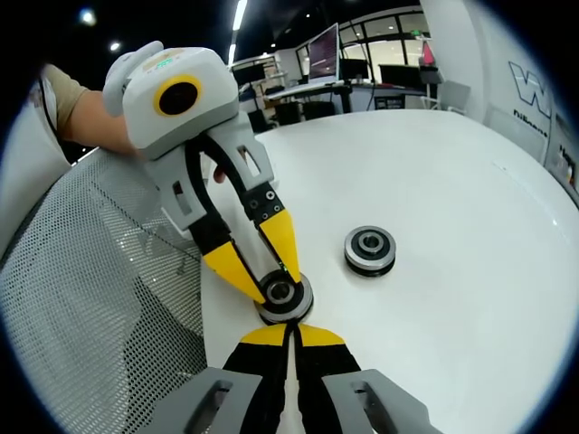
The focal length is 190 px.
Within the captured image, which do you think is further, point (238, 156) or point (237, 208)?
point (237, 208)

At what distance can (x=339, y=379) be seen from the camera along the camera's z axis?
50 mm

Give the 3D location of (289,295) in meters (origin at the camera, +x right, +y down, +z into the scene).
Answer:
(-0.001, 0.044, 0.123)

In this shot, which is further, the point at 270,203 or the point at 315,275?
the point at 315,275

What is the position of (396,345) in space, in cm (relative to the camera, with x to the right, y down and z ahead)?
(7.1, 8.0, 9.8)

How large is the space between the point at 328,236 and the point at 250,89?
3.42 meters

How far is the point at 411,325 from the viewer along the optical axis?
0.10 metres

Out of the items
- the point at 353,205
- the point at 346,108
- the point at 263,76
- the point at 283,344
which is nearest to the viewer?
the point at 283,344

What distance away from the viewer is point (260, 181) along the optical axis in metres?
0.12

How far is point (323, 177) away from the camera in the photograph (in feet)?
0.84

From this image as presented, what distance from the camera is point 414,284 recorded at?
126 millimetres

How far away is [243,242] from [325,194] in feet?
0.36

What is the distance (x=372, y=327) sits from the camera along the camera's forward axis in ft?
0.37

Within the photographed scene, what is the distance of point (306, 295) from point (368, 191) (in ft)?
0.51

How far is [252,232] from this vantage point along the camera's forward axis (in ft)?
0.68

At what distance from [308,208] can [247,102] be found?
131.50 inches

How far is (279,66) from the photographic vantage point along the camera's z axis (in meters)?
3.14

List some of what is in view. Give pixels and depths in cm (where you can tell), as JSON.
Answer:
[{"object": "mesh chair", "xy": [100, 299]}, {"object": "wheel", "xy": [282, 295], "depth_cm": 12.5}]
